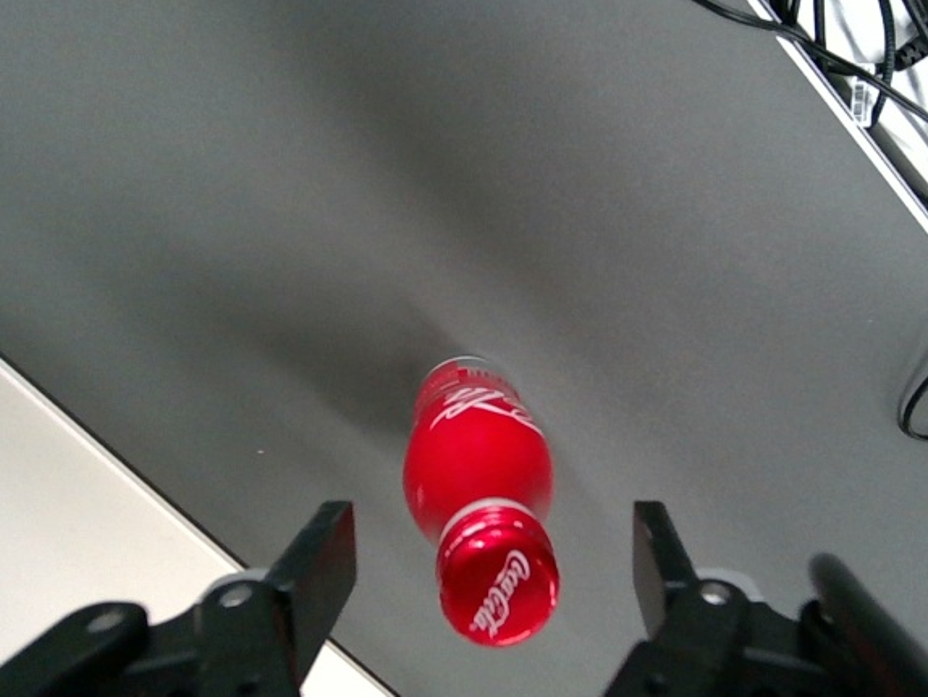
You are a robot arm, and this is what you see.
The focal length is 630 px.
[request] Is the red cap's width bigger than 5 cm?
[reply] no
